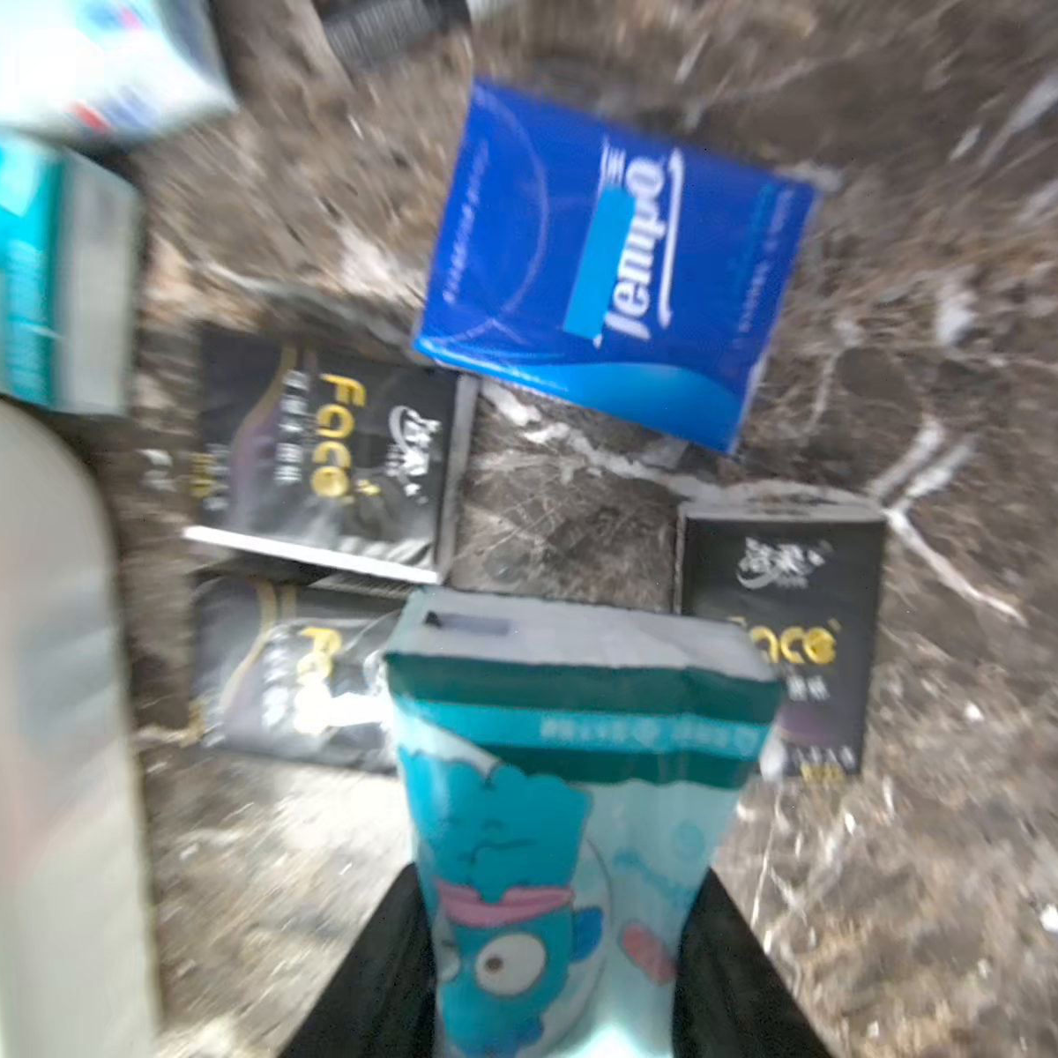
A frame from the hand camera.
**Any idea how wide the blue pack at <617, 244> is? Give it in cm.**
Roughly 7.2 cm.

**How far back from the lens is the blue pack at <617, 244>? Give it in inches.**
4.8 in.

